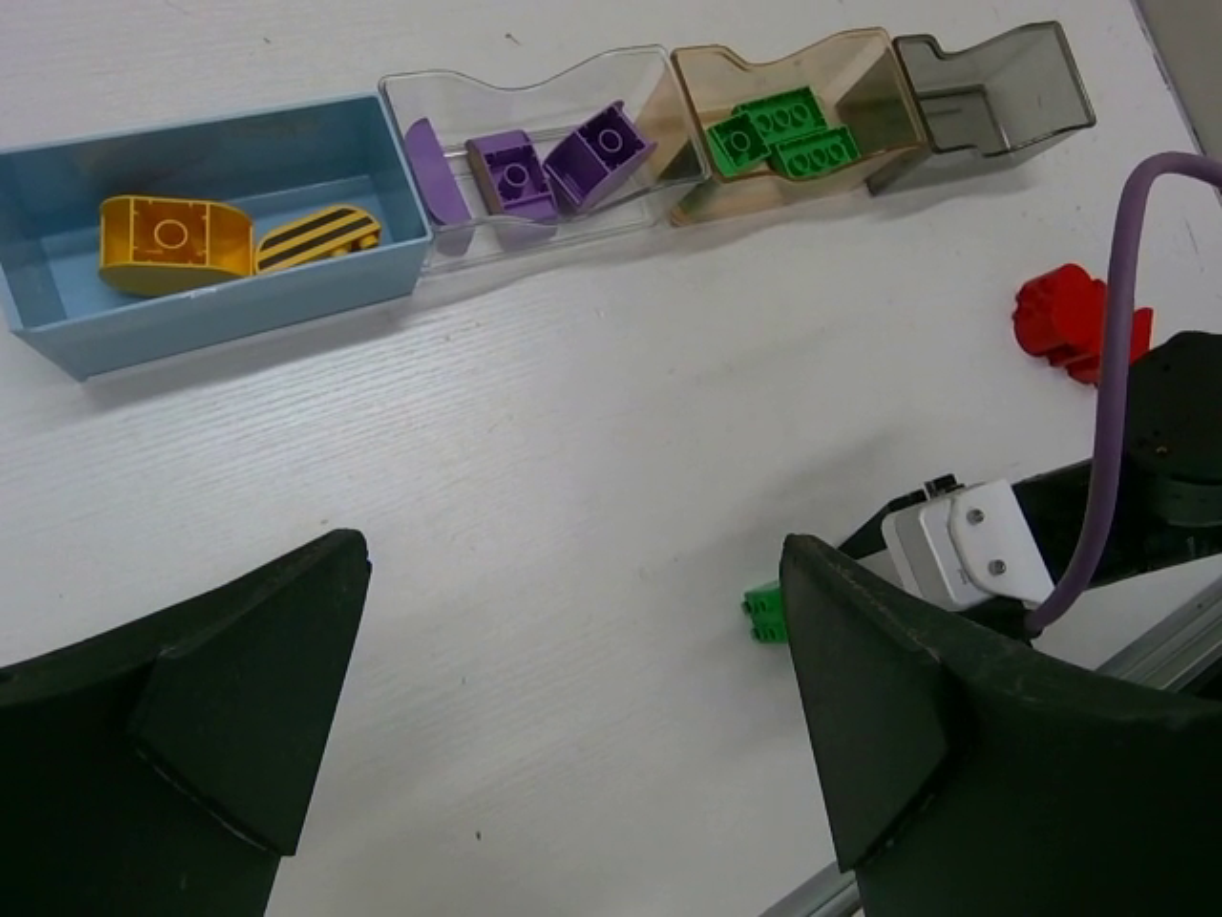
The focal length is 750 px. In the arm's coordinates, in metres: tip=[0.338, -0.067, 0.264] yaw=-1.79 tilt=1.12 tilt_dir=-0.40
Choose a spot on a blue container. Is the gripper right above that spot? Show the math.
Blue container: pixel (281, 163)
Going straight down, the gripper lands at: (419, 593)
Offset right in the picture ~ -0.081 m
Offset up in the picture ~ 0.204 m
Picture right, in the arm's axes = (cos(yaw), sin(yaw)) = (cos(-1.79), sin(-1.79)) = (-0.217, -0.976)
Picture up, in the arm's axes = (-sin(yaw), cos(yaw)) = (0.976, -0.217)
Move = offset right * picture right + offset up * picture up = -0.081 * (-0.217, -0.976) + 0.204 * (0.976, -0.217) = (0.217, 0.035) m
Target = tip + move = (0.338, -0.067) + (0.217, 0.035) = (0.555, -0.032) m
Distance to move = sqrt(0.217**2 + 0.035**2) = 0.220 m
Lined up (within 0.02 m)? 0.220 >= 0.02, so no
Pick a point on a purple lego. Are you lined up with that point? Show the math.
Purple lego: pixel (592, 163)
Going straight down, the gripper lands at: (419, 593)
Offset right in the picture ~ 0.076 m
Offset up in the picture ~ 0.230 m
Picture right, in the arm's axes = (cos(yaw), sin(yaw)) = (cos(-1.79), sin(-1.79)) = (-0.217, -0.976)
Picture up, in the arm's axes = (-sin(yaw), cos(yaw)) = (0.976, -0.217)
Move = offset right * picture right + offset up * picture up = 0.076 * (-0.217, -0.976) + 0.230 * (0.976, -0.217) = (0.208, -0.124) m
Target = tip + move = (0.338, -0.067) + (0.208, -0.124) = (0.546, -0.191) m
Distance to move = sqrt(0.208**2 + (-0.124)**2) = 0.242 m
Lined up (within 0.02 m)? 0.242 >= 0.02, so no
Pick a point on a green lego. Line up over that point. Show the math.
Green lego: pixel (804, 157)
Going straight down, the gripper lands at: (419, 593)
Offset right in the picture ~ 0.232 m
Offset up in the picture ~ 0.286 m
Picture right, in the arm's axes = (cos(yaw), sin(yaw)) = (cos(-1.79), sin(-1.79)) = (-0.217, -0.976)
Picture up, in the arm's axes = (-sin(yaw), cos(yaw)) = (0.976, -0.217)
Move = offset right * picture right + offset up * picture up = 0.232 * (-0.217, -0.976) + 0.286 * (0.976, -0.217) = (0.229, -0.288) m
Target = tip + move = (0.338, -0.067) + (0.229, -0.288) = (0.567, -0.355) m
Distance to move = sqrt(0.229**2 + (-0.288)**2) = 0.368 m
Already lined up (within 0.02 m)? 0.368 >= 0.02, so no
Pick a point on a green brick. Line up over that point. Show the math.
Green brick: pixel (739, 151)
Going straight down, the gripper lands at: (419, 593)
Offset right in the picture ~ 0.179 m
Offset up in the picture ~ 0.273 m
Picture right, in the arm's axes = (cos(yaw), sin(yaw)) = (cos(-1.79), sin(-1.79)) = (-0.217, -0.976)
Picture up, in the arm's axes = (-sin(yaw), cos(yaw)) = (0.976, -0.217)
Move = offset right * picture right + offset up * picture up = 0.179 * (-0.217, -0.976) + 0.273 * (0.976, -0.217) = (0.228, -0.234) m
Target = tip + move = (0.338, -0.067) + (0.228, -0.234) = (0.566, -0.301) m
Distance to move = sqrt(0.228**2 + (-0.234)**2) = 0.327 m
Already lined up (within 0.02 m)? 0.327 >= 0.02, so no
